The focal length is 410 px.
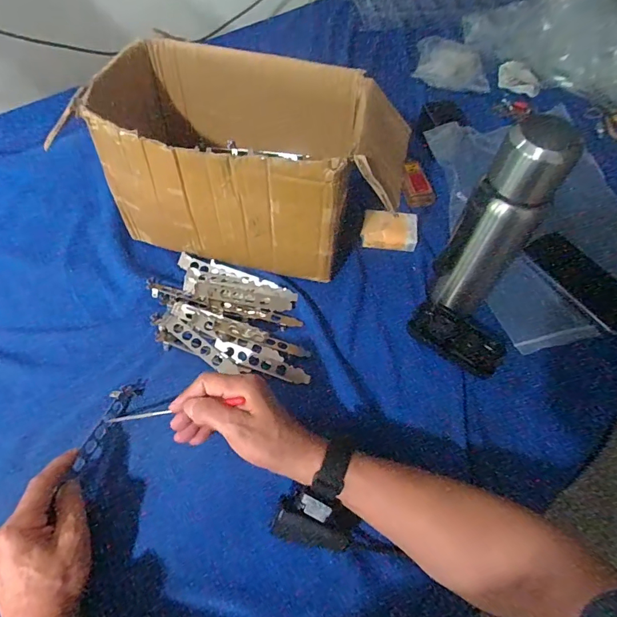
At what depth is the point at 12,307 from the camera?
533 mm

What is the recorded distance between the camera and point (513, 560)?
333 mm

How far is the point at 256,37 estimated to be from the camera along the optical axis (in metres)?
1.002

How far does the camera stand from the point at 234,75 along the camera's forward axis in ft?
1.813

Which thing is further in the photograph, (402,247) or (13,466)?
(402,247)

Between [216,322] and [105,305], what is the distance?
150 mm

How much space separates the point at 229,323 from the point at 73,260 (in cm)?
25.2

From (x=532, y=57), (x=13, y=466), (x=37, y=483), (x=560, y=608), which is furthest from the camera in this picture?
(x=532, y=57)

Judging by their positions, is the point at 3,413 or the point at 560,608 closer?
the point at 560,608

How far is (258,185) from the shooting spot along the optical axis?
434mm

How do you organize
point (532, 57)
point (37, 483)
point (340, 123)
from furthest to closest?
point (532, 57)
point (340, 123)
point (37, 483)

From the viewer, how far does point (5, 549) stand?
0.323m

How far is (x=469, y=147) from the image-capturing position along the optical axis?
616 millimetres

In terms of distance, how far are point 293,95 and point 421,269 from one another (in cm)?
28.8

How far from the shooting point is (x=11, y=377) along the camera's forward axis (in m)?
0.480

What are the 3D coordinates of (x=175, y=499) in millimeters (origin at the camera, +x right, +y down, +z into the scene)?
(-134, 192, 417)

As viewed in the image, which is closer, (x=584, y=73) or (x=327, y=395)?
(x=327, y=395)

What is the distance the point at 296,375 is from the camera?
483 mm

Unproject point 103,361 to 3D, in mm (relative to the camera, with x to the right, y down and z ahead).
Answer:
(-242, 63, 487)

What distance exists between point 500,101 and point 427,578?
0.820m

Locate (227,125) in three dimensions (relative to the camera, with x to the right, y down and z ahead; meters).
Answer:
(-0.119, -0.267, 0.604)

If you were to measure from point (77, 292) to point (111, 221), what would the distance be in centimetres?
12.3

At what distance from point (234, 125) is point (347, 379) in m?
0.399
